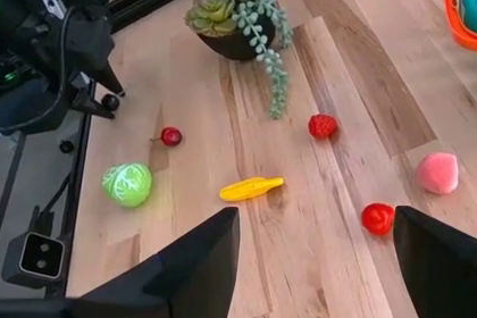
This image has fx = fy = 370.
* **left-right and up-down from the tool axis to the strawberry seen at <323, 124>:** 0.9 in right and 1.4 in down.
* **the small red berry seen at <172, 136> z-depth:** 16.7 in.
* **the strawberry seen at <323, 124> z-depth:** 13.7 in.
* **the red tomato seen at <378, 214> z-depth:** 11.1 in.
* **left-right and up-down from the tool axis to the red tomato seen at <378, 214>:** 2.3 in right and 3.3 in down.
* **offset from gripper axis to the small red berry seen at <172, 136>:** 5.7 in left and 2.8 in down.
